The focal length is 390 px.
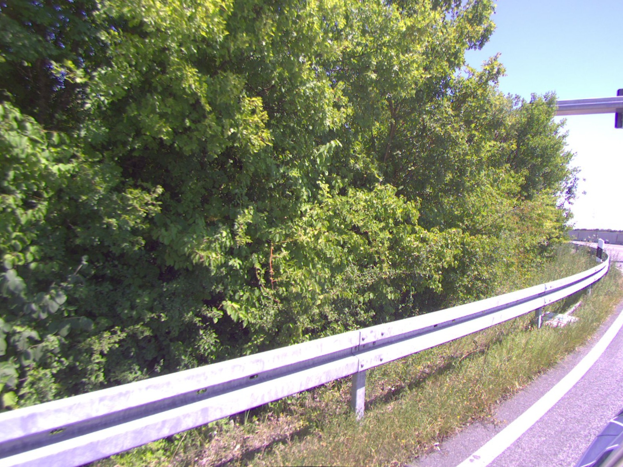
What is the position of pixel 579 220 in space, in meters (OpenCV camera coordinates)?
(9.06, -0.44, 13.03)

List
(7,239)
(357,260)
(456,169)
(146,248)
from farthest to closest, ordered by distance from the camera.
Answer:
1. (456,169)
2. (357,260)
3. (146,248)
4. (7,239)

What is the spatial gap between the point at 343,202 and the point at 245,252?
1.10 metres

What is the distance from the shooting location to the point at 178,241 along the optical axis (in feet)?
9.05

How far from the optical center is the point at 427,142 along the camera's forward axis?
5384 mm

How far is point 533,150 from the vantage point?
535 inches

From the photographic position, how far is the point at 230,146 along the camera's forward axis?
320 centimetres

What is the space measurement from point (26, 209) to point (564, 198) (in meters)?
17.9

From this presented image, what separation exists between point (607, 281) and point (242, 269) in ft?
31.9

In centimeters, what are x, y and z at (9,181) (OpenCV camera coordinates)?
(-183, -31, 234)

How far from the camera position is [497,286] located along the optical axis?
28.3ft

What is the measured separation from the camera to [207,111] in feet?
8.57

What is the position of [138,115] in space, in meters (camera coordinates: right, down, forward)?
(-1.31, -0.86, 2.91)

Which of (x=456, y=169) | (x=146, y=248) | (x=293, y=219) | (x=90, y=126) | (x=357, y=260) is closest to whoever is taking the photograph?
(x=90, y=126)

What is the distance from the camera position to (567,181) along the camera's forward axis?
16.0 metres

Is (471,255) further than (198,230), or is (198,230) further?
(471,255)

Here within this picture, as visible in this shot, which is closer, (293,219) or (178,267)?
(293,219)

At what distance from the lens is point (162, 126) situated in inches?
94.1

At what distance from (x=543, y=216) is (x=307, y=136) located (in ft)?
36.9

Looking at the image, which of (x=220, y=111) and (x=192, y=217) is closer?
(x=220, y=111)

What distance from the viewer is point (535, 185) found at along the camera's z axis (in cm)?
1376

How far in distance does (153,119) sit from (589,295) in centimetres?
873

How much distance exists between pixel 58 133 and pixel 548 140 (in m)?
14.7
